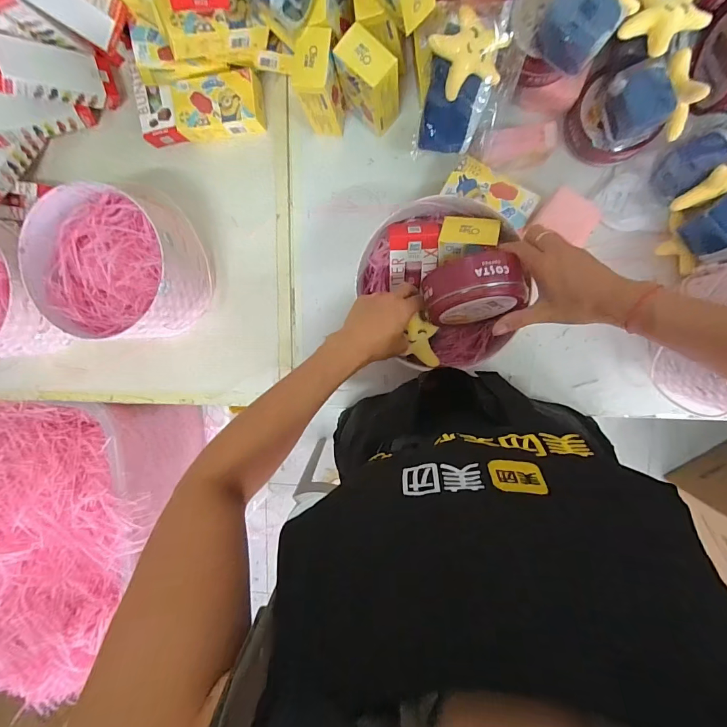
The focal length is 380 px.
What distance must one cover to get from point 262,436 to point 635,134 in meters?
0.589

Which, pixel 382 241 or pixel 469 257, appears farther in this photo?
pixel 382 241

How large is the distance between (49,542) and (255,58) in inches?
40.31

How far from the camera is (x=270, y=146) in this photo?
2.089 feet

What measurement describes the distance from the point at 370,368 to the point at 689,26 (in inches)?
22.98

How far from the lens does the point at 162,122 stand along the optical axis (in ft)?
2.056

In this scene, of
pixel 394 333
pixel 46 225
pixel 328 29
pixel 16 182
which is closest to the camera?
pixel 394 333

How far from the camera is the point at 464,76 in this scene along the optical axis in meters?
0.489

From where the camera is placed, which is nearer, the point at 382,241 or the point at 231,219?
the point at 382,241

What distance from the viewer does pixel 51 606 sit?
2.800 ft

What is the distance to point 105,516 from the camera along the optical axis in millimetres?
812

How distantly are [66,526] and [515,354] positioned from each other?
0.978 meters

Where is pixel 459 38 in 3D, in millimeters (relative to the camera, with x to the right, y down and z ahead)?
(118, -399, 471)

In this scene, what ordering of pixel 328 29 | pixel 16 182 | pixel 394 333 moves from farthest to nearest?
1. pixel 16 182
2. pixel 328 29
3. pixel 394 333

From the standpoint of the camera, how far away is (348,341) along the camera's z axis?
0.423 meters

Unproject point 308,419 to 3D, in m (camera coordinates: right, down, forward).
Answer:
(-0.058, 0.059, 0.406)

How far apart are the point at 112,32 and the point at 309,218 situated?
364 millimetres

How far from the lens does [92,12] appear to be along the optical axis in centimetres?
52.4

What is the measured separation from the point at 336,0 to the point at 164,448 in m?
0.992

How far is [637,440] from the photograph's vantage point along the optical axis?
4.528 ft

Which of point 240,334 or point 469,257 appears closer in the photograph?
point 469,257

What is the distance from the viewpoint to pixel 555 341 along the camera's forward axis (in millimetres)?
620

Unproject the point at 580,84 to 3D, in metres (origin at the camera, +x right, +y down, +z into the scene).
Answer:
(0.297, -0.381, 0.525)
